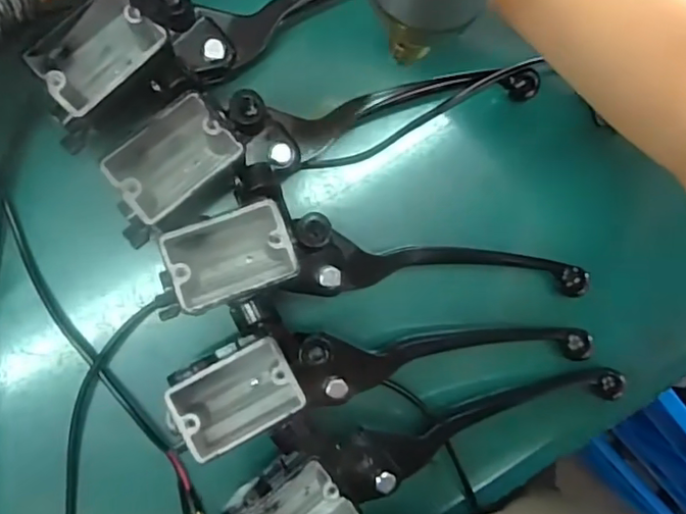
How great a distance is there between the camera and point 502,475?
0.34 metres

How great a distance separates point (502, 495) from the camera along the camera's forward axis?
0.34 m

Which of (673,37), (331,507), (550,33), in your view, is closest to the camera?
(673,37)

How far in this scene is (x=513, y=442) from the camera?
1.109 ft

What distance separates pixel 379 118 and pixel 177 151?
4.31 inches

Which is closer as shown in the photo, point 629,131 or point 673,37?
point 673,37

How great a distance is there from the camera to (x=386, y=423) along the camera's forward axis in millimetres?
317

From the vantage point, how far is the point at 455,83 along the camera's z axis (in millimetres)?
318

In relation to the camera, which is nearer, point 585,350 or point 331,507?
point 331,507

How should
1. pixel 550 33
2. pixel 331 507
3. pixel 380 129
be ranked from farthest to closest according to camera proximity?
pixel 380 129
pixel 331 507
pixel 550 33

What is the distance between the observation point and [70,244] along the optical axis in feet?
1.07

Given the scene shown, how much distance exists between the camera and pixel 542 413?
34.3 centimetres

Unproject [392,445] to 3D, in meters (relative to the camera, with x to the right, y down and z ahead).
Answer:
(0.024, 0.092, 0.295)

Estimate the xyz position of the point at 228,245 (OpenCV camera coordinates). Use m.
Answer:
(-0.053, -0.005, 0.280)

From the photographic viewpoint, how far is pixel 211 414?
0.28 metres

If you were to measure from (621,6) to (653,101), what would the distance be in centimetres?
4.5

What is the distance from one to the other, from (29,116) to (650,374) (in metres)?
0.36

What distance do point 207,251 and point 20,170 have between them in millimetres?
111

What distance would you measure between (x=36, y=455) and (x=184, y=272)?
0.579ft

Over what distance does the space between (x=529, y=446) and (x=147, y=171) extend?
25.2 centimetres

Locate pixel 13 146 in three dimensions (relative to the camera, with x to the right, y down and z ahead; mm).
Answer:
(-163, -55, 298)

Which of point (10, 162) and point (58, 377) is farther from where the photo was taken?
point (58, 377)

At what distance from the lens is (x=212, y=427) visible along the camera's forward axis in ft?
0.92
